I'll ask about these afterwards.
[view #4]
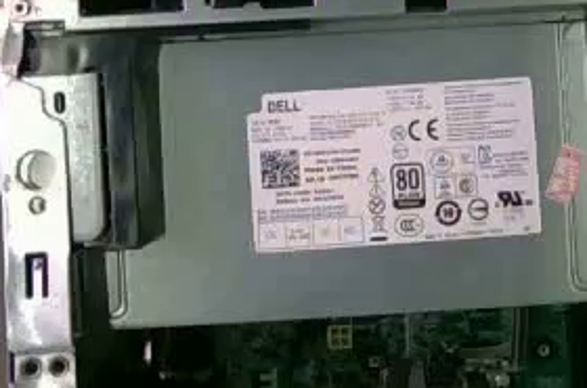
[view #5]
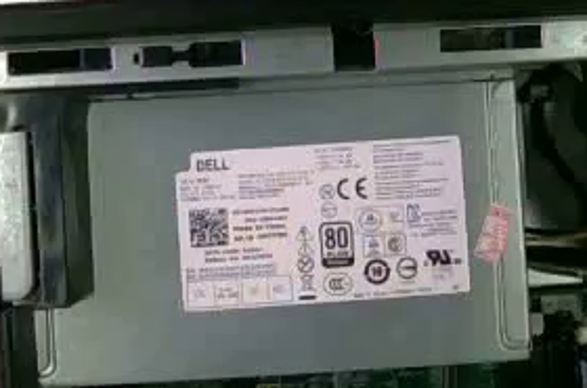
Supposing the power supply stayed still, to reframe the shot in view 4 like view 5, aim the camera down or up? up
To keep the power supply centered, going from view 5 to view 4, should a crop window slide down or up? up
